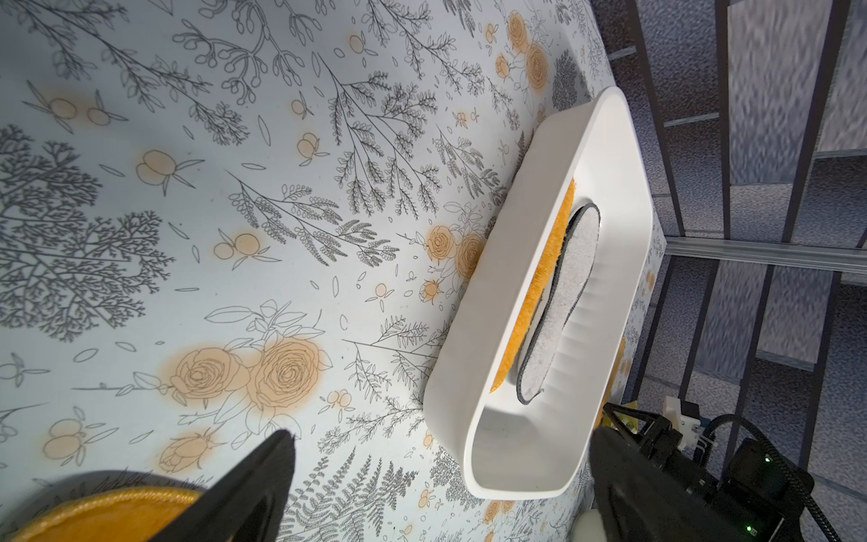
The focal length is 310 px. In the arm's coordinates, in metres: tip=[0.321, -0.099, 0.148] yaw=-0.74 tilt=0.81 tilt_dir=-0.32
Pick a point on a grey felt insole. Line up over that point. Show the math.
Grey felt insole: at (570, 277)
Spot straight below the gripper: (293, 331)
Gap right in the image ≈ 0.317 m
Gap up in the image ≈ -0.007 m (measured parallel to the ground, though from here the point appears above the landing spot)
Image right, in the arm's axes = (cos(yaw), sin(yaw)) = (cos(-0.74), sin(-0.74)) = (0.738, -0.674)
Image up, in the arm's axes = (-sin(yaw), cos(yaw)) = (0.674, 0.738)
Move = gap right × image right + gap up × image up = 0.317 × (0.738, -0.674) + (-0.007) × (0.674, 0.738) = (0.229, -0.219) m
Target = tip + move = (0.321, -0.099) + (0.229, -0.219) = (0.550, -0.318) m
Length of the move = √(0.229² + (-0.219)²) = 0.317 m
Lined up already (within 0.02 m)? 0.317 ≥ 0.02, so no
